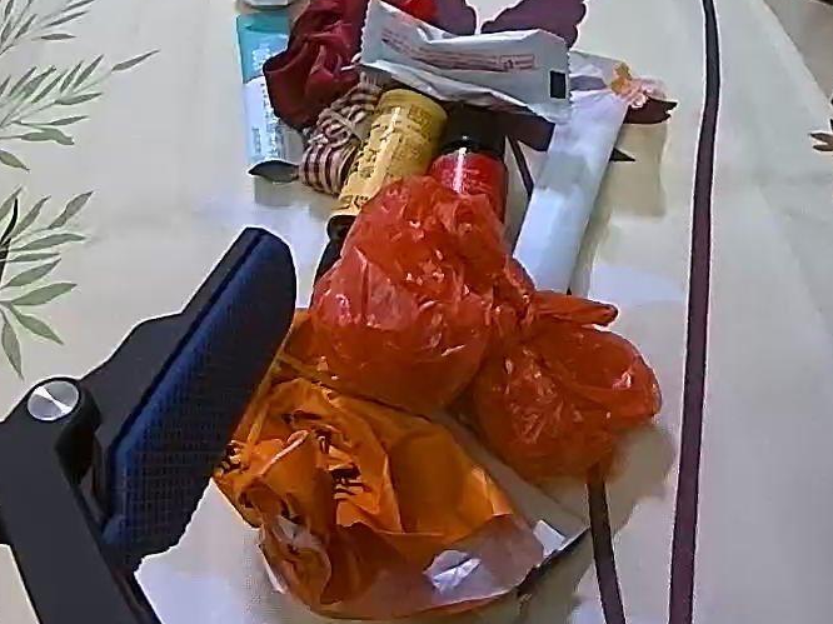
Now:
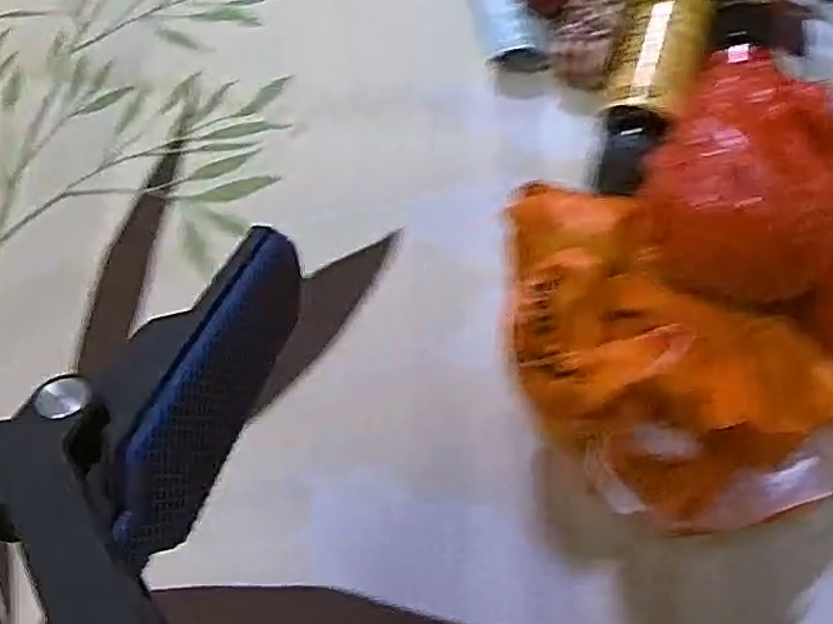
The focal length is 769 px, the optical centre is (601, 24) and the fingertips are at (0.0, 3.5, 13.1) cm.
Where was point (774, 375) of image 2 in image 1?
[428, 480]
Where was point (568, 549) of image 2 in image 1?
[280, 619]
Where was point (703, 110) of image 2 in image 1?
[356, 231]
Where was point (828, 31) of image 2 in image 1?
[567, 124]
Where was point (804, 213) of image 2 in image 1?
[433, 330]
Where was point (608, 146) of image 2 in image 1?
[326, 254]
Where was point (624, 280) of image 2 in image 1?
[299, 385]
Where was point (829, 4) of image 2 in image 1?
[558, 99]
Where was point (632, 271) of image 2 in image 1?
[303, 378]
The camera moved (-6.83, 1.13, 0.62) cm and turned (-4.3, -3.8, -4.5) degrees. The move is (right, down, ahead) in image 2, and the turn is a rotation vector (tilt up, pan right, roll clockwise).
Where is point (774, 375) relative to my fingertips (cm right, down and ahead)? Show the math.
Same point in image 1: (428, 480)
Lens distortion: too large to triangulate
Depth by eye ≈ 14.0 cm
Right of the camera ≈ 3.5 cm
Down from the camera ≈ 7.1 cm
From the fingertips = (right, down, depth) − fingertips = (3.5, 7.1, 14.0) − (0.0, 3.5, 13.1) = (3.5, 3.6, 0.9) cm
If I closed now, would that point be between the fingertips? no
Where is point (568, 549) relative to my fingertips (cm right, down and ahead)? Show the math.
Same point in image 1: (280, 619)
Lens distortion: too large to triangulate
Depth by eye ≈ 13.6 cm
Right of the camera ≈ -0.7 cm
Down from the camera ≈ 11.2 cm
From the fingertips = (right, down, depth) − fingertips = (-0.7, 11.2, 13.6) − (0.0, 3.5, 13.1) = (-0.7, 7.7, 0.5) cm
If I closed now, would that point be between the fingertips? no
